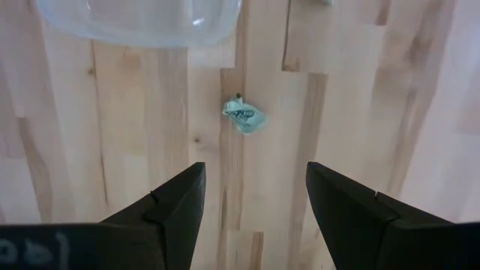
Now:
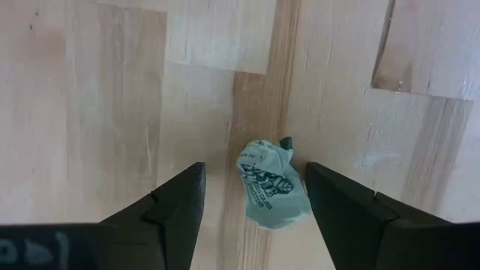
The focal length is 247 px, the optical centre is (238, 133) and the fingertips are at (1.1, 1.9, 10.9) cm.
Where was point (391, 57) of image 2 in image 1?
[289, 56]
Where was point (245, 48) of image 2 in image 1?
[224, 57]
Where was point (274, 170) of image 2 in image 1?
[241, 109]
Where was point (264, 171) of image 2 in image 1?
[236, 110]
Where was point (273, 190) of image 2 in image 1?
[246, 117]
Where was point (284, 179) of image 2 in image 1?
[247, 110]
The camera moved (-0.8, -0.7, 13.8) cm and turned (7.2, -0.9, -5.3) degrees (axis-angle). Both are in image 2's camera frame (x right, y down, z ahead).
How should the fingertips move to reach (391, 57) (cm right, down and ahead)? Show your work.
Match in image 1: (289, 56)
Lens distortion: small
Corrected for the turn = (289, 56) rotated by (-7.2, 0.9, 5.3) degrees = (297, 94)
Shift in x = 297 - 391 = -94 px
Pixels from centre = 297 - 238 = 59 px
Depth = (focal length × move right - pixels from centre × move ahead) / shift = (247 × (-0.8) - 59 × 13.8) / (-94) = (-197.6 - 814.2) / (-94) = -1011.8 / (-94) = 10.8 cm
Right of the camera = (x - centre x) × depth / focal length = (391 - 238) × 10.8 / 247 = 6.7 cm
Down from the camera = (y - centre y) × depth / focal length = (57 - 133) × 10.8 / 247 = -3.3 cm
Offset = (right, down, depth) - fingertips = (6.7, -3.3, 10.8) - (1.1, 1.9, 10.9) = (5.6, -5.2, -0.1) cm
Between the fingers? no
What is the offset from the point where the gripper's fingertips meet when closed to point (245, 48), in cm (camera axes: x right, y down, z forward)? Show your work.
Match in image 1: (224, 57)
Lens distortion: small
Corrected for the turn = (224, 57) rotated by (-7.2, 0.9, 5.3) degrees = (234, 89)
Shift in y = 89 - 48 = 41 px
Pixels from centre = 89 - 133 = -44 px
Depth = (focal length × move down - pixels from centre × move ahead) / shift = (247 × (-0.7) - (-44) × 13.8) / 41 = (-172.9 - (-607.2)) / 41 = 434.3 / 41 = 10.6 cm
Right of the camera = (x - centre x) × depth / focal length = (245 - 238) × 10.6 / 247 = 0.3 cm
Down from the camera = (y - centre y) × depth / focal length = (48 - 133) × 10.6 / 247 = -3.6 cm
Offset = (right, down, depth) - fingertips = (0.3, -3.6, 10.6) - (1.1, 1.9, 10.9) = (-0.8, -5.5, -0.3) cm
Between the fingers? no
